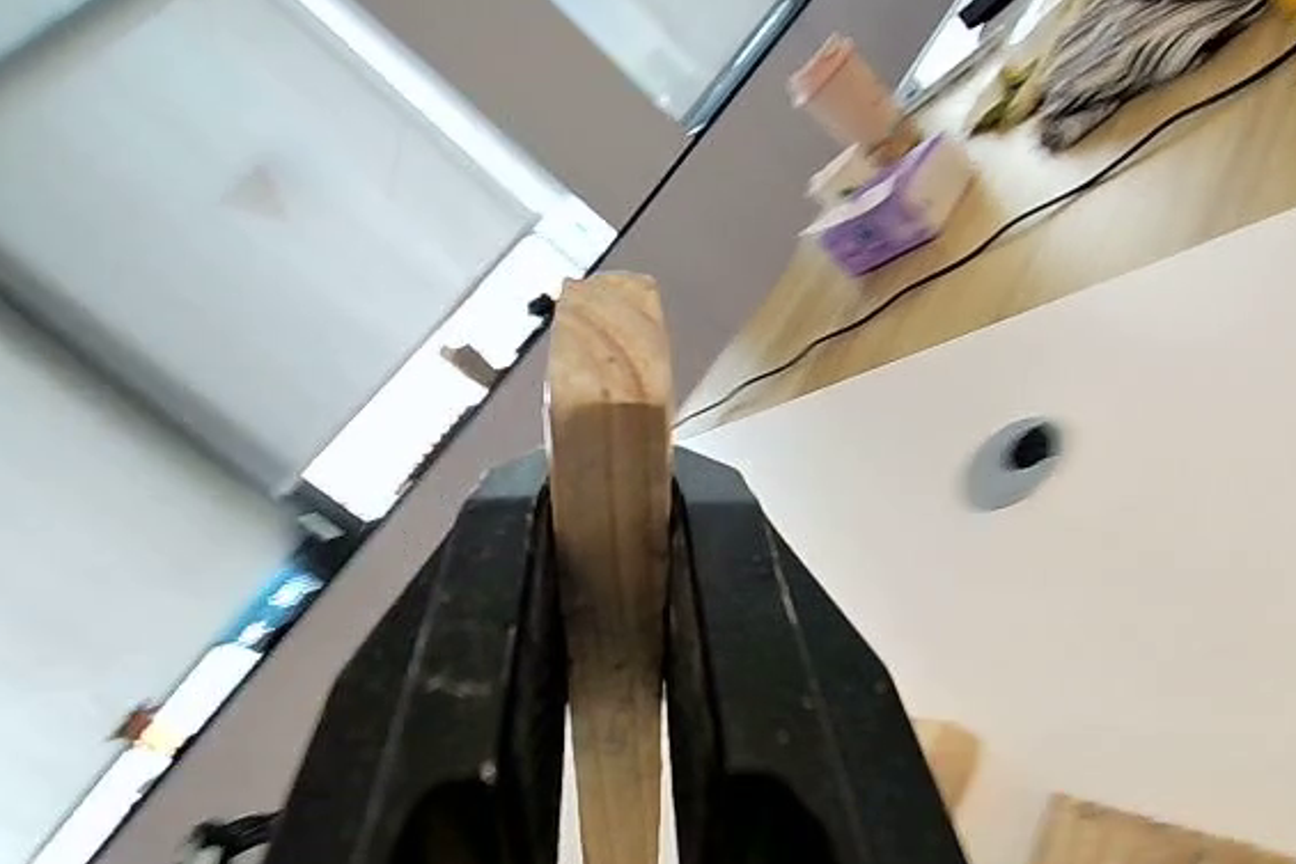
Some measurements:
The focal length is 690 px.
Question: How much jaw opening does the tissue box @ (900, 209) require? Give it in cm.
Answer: 8 cm

